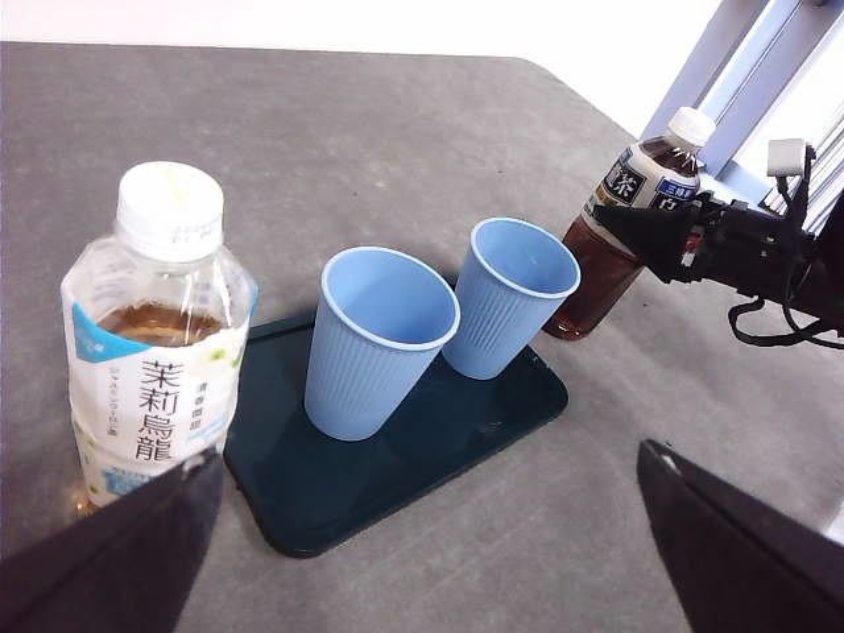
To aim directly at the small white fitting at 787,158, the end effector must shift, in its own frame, up.
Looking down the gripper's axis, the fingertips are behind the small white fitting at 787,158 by 31.9 cm.
